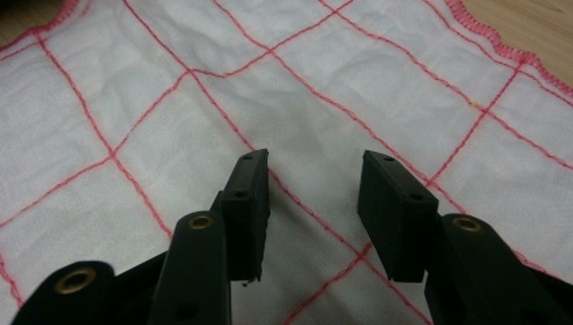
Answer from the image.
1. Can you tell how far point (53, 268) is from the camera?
Depth: 10.1 centimeters.
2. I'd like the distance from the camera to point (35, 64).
I'd estimate 14.3 centimeters.
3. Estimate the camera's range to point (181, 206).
I'd say 11.1 centimeters.
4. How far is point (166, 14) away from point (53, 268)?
Roughly 13.3 centimeters.
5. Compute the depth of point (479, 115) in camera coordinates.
Roughly 13.2 centimeters from the viewpoint.
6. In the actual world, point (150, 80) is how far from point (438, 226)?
Around 13.4 centimeters, point to point.
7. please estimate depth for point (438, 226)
Approximately 6.7 centimeters.
